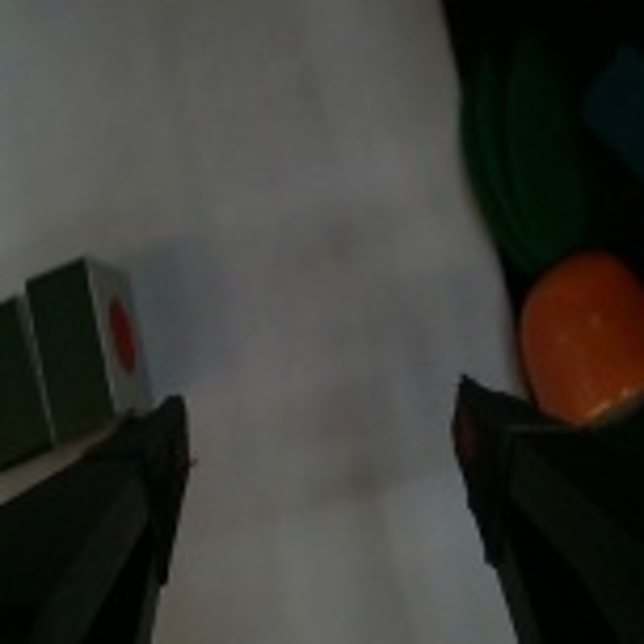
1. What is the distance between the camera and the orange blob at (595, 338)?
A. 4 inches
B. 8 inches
B
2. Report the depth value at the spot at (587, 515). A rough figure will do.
4 inches
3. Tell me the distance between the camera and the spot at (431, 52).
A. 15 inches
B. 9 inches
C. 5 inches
B
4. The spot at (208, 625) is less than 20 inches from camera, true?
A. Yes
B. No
A
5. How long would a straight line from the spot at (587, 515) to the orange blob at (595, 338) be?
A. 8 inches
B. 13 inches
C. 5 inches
C
